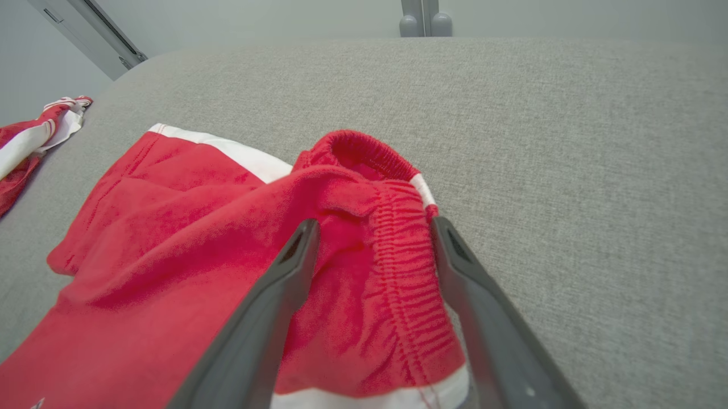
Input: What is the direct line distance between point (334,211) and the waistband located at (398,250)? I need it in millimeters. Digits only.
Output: 33
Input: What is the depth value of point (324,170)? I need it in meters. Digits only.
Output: 0.114
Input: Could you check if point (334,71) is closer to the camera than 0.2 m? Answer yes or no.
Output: no
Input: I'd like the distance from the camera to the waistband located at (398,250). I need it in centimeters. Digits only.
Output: 10.0
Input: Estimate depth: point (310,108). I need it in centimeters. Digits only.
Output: 24.5
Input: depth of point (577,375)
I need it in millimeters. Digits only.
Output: 108
